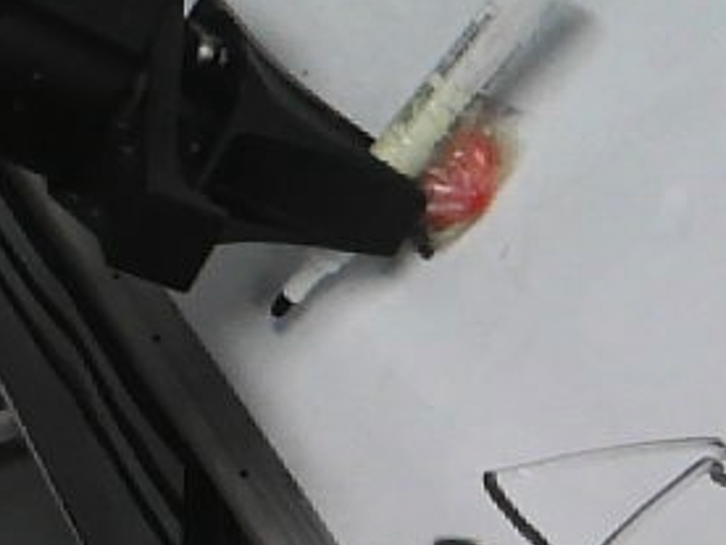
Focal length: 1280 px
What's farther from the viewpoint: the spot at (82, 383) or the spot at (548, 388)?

spot at (82, 383)

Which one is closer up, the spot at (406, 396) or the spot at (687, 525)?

spot at (687, 525)

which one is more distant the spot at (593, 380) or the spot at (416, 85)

spot at (416, 85)

